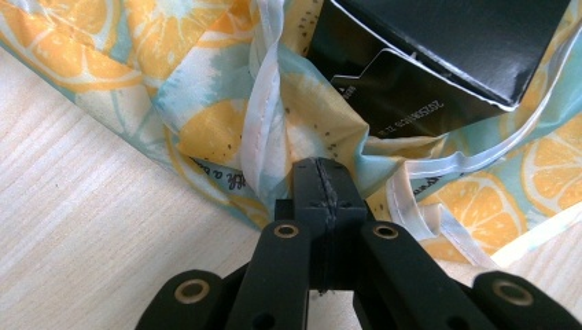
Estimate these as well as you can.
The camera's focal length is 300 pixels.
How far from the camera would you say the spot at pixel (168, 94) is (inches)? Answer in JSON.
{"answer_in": 4.4}
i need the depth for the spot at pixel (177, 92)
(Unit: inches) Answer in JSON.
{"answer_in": 4.4}
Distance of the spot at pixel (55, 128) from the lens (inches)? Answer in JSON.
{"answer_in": 4.4}
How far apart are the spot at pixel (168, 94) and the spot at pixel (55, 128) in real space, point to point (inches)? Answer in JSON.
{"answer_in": 1.7}
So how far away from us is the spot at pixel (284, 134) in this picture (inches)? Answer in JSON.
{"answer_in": 3.8}
